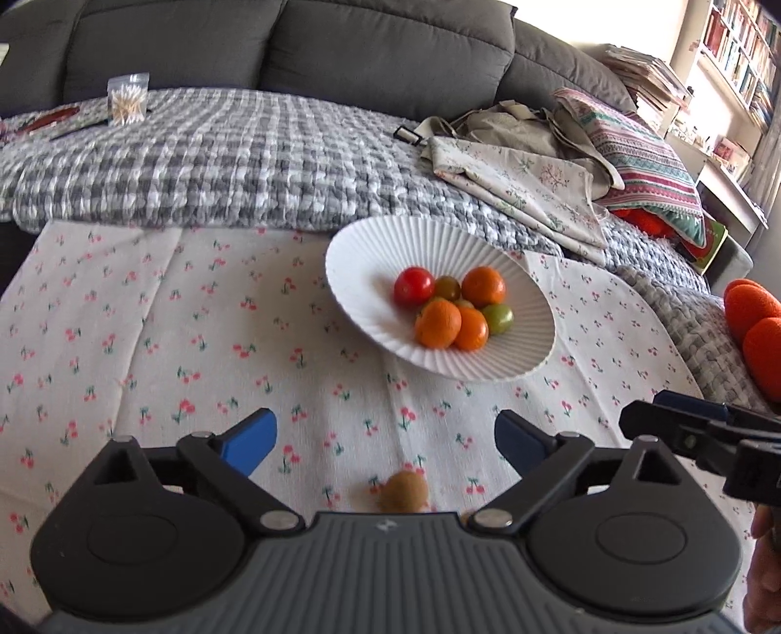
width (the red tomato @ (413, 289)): 3.6 centimetres
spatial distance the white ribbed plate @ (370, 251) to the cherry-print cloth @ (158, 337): 20.5 centimetres
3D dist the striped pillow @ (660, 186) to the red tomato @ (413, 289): 64.8 centimetres
